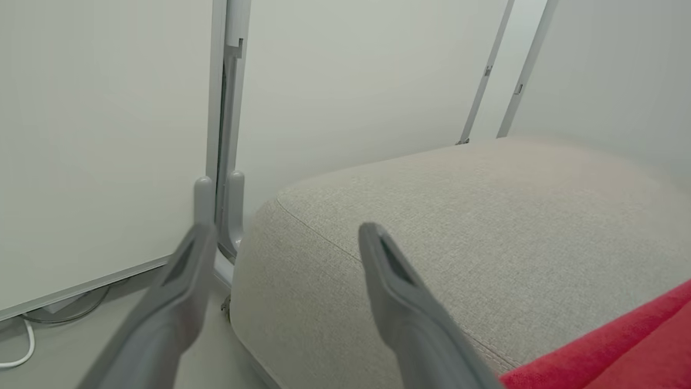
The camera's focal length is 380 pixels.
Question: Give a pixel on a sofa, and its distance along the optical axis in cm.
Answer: column 462, row 234, 42.6 cm

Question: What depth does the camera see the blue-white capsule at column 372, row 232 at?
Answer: not in the image

